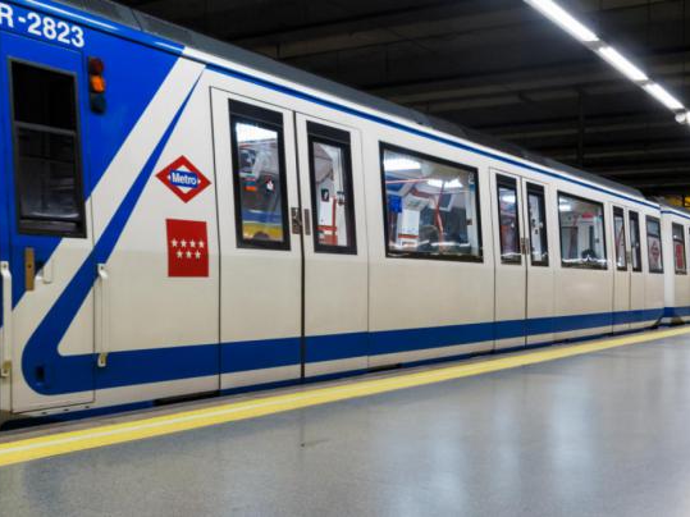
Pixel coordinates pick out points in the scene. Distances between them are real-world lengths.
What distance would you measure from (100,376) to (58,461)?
1037 mm

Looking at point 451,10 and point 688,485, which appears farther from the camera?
point 451,10

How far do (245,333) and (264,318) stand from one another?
7.8 inches

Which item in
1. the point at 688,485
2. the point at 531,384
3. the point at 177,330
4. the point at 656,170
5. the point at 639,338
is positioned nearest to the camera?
the point at 688,485

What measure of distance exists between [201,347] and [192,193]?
96 cm

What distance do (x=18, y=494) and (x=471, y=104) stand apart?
17.3 m

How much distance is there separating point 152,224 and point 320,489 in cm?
222

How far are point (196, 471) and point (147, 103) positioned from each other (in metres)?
2.39

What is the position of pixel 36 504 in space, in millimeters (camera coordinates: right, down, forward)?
(-1081, 865, 2864)

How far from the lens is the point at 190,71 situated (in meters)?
5.08

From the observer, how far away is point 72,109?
441cm

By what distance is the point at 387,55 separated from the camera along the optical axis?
52.0ft

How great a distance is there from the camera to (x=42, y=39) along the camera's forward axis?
4295 mm

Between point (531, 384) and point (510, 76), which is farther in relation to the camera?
point (510, 76)

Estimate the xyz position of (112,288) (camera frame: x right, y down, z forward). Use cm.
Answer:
(-129, 17, 448)

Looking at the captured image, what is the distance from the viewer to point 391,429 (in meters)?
4.27

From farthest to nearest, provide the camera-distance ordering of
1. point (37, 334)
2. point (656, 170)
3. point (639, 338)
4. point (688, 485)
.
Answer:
point (656, 170) → point (639, 338) → point (37, 334) → point (688, 485)

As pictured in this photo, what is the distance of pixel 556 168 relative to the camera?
10.4 m

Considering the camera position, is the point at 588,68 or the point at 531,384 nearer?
the point at 531,384

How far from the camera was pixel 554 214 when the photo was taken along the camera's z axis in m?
10.0

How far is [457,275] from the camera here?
25.8 feet

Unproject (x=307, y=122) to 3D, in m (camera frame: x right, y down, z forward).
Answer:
(-0.28, -1.03, 6.02)

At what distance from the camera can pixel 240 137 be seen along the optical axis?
542 centimetres
